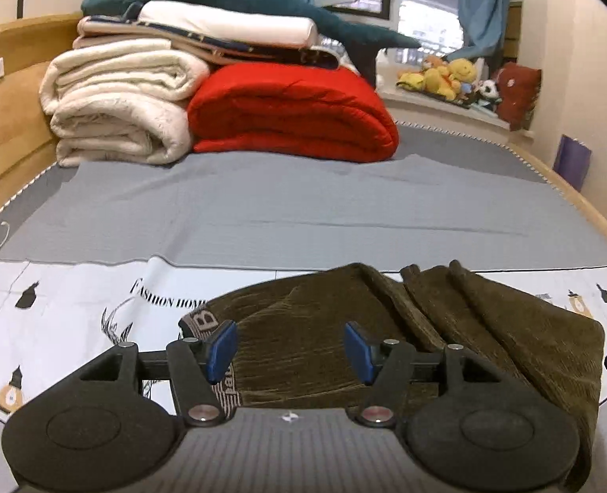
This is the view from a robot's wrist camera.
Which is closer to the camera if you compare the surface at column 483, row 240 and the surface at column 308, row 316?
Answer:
The surface at column 308, row 316.
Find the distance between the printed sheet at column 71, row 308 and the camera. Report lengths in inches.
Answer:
About 13.7 inches.
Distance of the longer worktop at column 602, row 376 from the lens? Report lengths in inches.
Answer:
I'd need a view that shows the longer worktop, and this one doesn't.
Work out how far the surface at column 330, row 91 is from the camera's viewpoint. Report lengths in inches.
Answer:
About 26.2 inches.
